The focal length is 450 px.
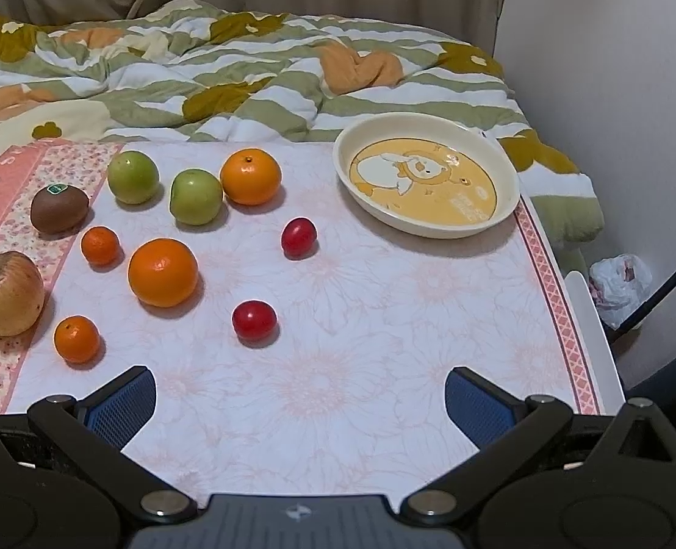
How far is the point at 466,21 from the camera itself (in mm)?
1414

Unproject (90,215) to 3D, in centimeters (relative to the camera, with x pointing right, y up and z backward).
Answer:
(-25.2, 6.1, -41.6)

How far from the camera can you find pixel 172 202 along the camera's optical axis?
39.6 centimetres

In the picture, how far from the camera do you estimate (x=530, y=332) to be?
0.368 metres

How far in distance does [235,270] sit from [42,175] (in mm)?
293

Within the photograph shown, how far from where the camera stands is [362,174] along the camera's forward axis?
0.478m

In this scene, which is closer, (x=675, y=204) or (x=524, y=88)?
(x=675, y=204)

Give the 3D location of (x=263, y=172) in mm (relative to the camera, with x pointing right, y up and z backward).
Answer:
(-69, 96, -415)

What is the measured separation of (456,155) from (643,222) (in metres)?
0.541

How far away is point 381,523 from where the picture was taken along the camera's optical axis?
2.14 inches

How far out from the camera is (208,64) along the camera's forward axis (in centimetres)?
101.3

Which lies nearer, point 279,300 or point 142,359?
point 142,359

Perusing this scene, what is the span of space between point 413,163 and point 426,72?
0.697m

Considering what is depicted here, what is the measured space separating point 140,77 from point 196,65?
0.503 feet

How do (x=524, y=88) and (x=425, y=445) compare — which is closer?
(x=425, y=445)

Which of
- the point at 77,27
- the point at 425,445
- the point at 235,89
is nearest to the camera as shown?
the point at 425,445

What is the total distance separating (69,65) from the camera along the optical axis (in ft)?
3.053

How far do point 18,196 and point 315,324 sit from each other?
379 millimetres

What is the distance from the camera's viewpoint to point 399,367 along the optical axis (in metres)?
0.340

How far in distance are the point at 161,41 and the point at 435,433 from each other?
1197mm

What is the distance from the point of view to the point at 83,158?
47.4cm

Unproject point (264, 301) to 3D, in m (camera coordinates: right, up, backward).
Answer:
(-0.060, -0.022, -0.369)

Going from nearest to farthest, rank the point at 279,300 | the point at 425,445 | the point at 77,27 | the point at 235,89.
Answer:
the point at 425,445 < the point at 279,300 < the point at 235,89 < the point at 77,27
